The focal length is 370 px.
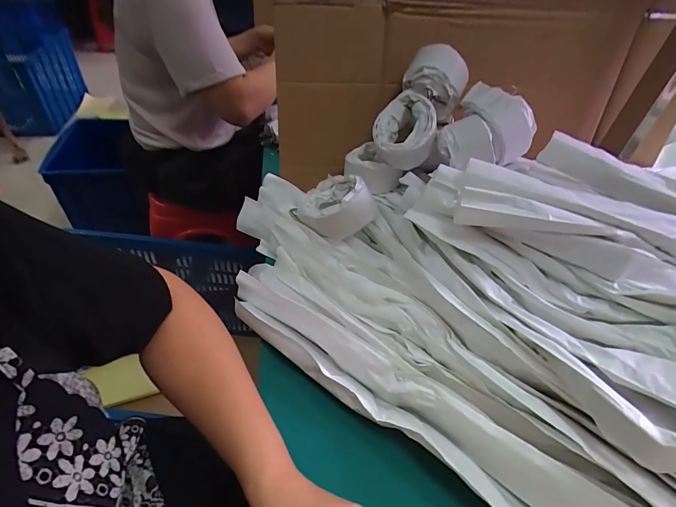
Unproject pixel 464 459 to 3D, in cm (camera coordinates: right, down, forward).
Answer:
(12.3, 20.1, 36.1)

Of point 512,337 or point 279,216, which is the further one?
point 279,216

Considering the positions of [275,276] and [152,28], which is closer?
[275,276]

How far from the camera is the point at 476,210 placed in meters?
0.400

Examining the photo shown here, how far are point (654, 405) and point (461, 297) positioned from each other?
18.5cm

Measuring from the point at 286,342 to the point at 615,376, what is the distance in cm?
32.2

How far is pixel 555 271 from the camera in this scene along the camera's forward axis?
0.421 metres

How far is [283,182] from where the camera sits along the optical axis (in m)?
0.642

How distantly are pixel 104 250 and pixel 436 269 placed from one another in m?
0.346

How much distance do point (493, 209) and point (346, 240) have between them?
20.2cm

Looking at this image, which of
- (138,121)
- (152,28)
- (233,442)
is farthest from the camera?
(138,121)

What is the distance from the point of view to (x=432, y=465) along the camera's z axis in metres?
0.364

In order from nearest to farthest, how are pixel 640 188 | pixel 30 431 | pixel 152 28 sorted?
pixel 30 431 < pixel 640 188 < pixel 152 28

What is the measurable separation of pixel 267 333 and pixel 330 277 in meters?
0.105

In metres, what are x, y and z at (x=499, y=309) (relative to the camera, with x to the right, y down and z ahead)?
(0.172, 0.059, 0.394)

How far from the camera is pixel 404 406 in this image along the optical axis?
1.297 feet

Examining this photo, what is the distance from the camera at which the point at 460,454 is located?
1.191ft

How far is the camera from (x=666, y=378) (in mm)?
319

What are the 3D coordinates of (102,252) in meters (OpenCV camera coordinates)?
(-0.200, -0.001, 0.314)

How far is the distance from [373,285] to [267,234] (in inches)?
7.92

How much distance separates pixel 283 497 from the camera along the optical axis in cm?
25.8

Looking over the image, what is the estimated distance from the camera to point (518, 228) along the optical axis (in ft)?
1.324

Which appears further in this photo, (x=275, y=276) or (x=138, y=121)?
(x=138, y=121)
